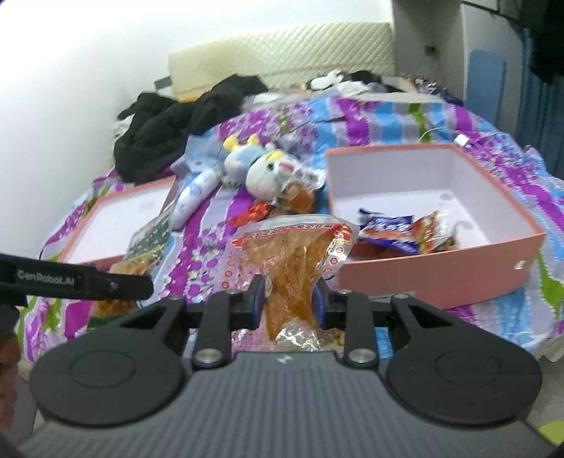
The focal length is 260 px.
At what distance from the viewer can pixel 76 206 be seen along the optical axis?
79.1 cm

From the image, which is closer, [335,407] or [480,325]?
[335,407]

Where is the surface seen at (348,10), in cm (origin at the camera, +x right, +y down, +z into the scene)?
(50.5, -167.5, 158.3)

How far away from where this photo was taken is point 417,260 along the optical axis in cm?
25.5

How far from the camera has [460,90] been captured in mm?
1537

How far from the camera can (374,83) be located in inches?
52.83

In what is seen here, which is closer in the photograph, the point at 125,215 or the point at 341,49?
the point at 125,215

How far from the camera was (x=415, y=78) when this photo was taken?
1.814 metres

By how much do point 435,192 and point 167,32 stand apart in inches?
90.84

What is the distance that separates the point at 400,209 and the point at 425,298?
27.8cm

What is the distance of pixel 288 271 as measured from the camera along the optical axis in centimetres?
14.8

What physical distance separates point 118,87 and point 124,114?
0.283 metres

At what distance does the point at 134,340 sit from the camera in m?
0.055

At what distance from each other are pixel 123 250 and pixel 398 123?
90.4 centimetres

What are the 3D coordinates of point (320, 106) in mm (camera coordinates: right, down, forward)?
(117, -382, 841)

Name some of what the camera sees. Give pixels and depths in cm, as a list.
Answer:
- pink box [433, 271]: 26.3 cm
- orange packet [292, 261]: 15.2 cm

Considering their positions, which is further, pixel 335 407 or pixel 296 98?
pixel 296 98

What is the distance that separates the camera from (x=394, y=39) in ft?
5.430
